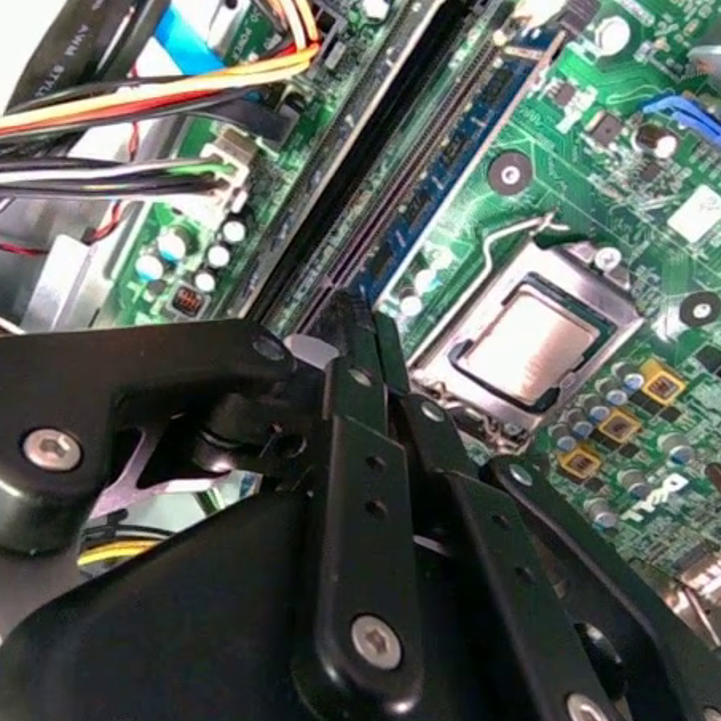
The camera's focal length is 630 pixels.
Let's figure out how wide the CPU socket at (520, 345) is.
59 millimetres
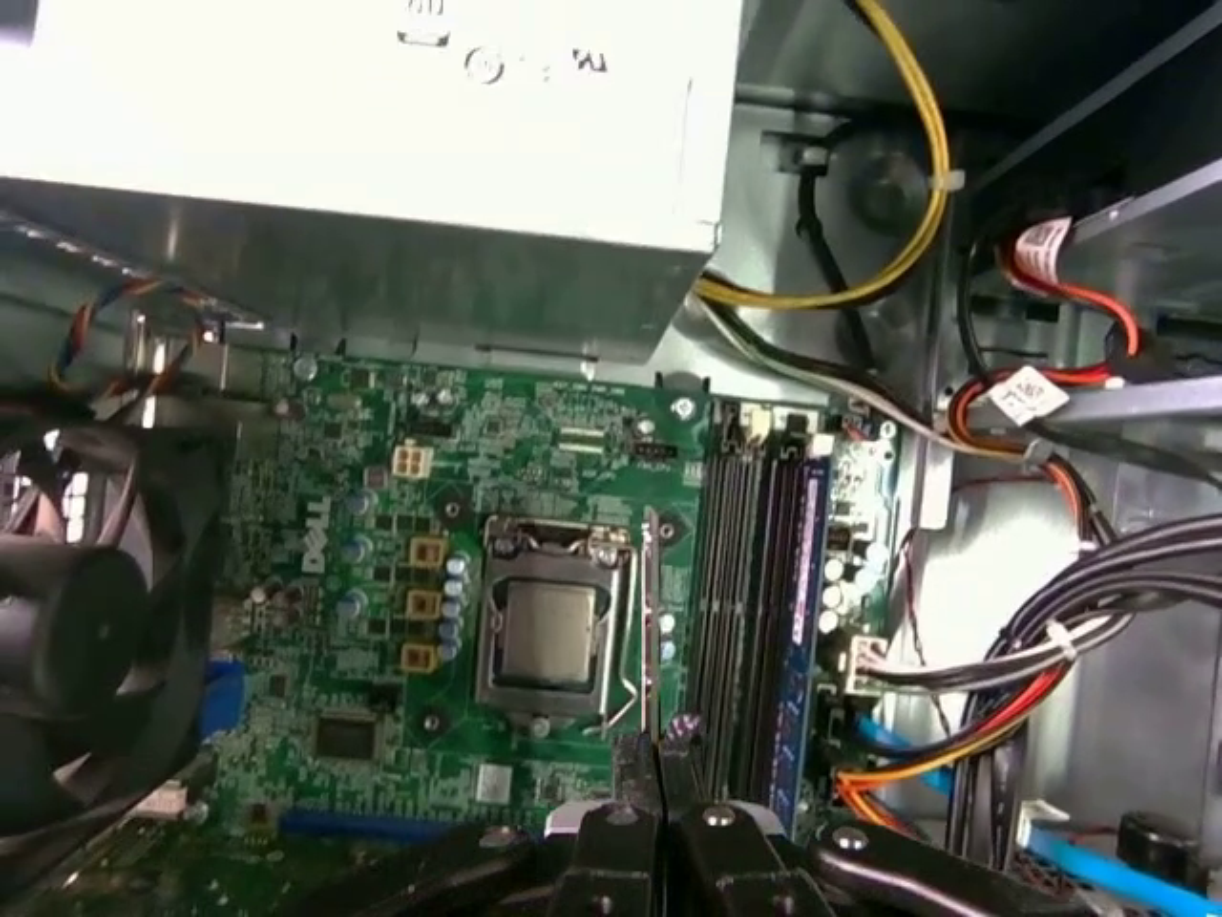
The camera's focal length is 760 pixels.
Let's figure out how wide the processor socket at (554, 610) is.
48 millimetres
